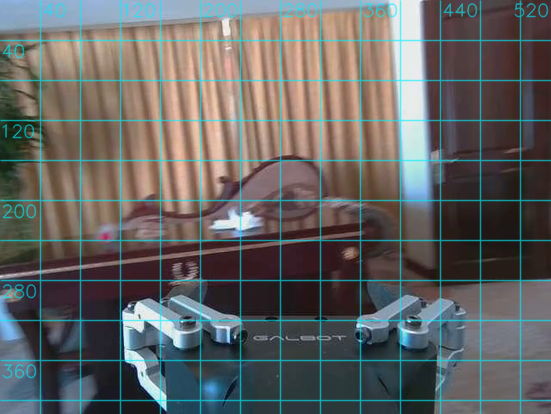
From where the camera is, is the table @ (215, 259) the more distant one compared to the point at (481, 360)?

No

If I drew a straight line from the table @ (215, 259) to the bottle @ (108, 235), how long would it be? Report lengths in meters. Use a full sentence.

The distance separating the table @ (215, 259) and the bottle @ (108, 235) is roughly 0.38 m.

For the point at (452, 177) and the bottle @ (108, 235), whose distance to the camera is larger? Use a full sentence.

Of the point at (452, 177) and the bottle @ (108, 235), the one farther from the camera is the point at (452, 177).

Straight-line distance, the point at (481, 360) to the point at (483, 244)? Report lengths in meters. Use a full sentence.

distance from the point at (481, 360) to the point at (483, 244) is roughly 1.09 m

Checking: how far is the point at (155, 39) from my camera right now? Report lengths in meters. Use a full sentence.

The point at (155, 39) sits 2.97 m from the camera.

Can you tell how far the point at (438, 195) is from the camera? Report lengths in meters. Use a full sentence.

From the lens, the point at (438, 195) is about 2.42 m away.

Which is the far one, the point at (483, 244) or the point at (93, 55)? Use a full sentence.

Of the two, the point at (483, 244) and the point at (93, 55), the farther is the point at (93, 55).

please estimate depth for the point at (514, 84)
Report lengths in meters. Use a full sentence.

From the viewpoint of this photo, the point at (514, 84) is 2.26 m away.

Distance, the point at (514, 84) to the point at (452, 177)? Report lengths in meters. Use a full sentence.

The point at (514, 84) and the point at (452, 177) are 0.72 m apart.

